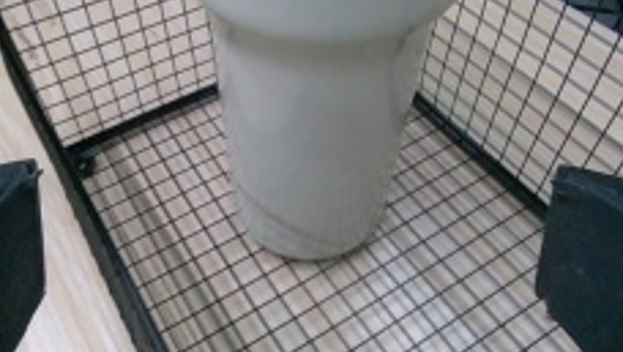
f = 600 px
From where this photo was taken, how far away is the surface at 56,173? Roughly 32.3 centimeters.
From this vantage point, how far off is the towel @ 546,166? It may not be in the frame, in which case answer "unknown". unknown
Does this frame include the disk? No.
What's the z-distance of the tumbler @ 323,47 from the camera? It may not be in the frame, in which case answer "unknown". Roughly 17.8 centimeters.
